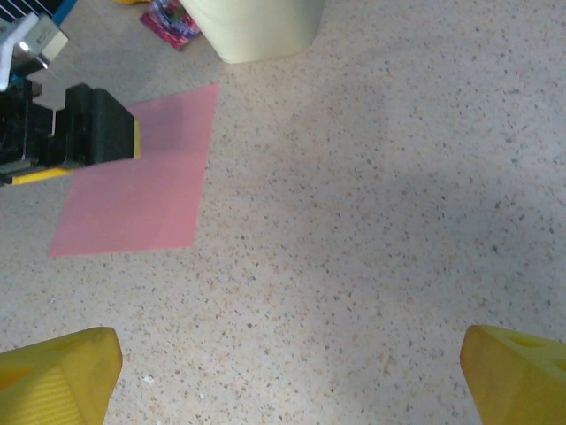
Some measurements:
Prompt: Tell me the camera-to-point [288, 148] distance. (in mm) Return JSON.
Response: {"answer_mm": 321}

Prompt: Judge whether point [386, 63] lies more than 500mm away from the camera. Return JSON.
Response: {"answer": false}

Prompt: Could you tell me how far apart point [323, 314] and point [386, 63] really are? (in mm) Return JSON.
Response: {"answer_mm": 233}

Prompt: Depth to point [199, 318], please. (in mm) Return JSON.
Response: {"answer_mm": 286}

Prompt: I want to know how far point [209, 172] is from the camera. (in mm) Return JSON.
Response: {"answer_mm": 346}

